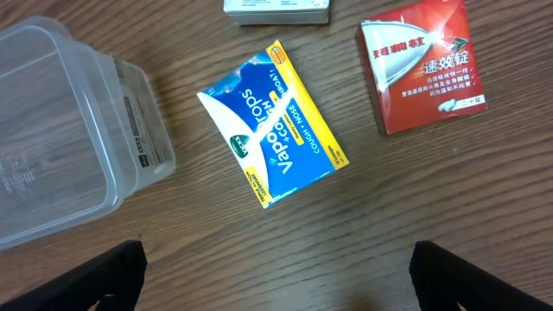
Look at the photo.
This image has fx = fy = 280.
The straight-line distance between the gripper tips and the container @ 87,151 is 28 cm.
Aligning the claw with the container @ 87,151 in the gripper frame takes 20 cm left and 5 cm down.
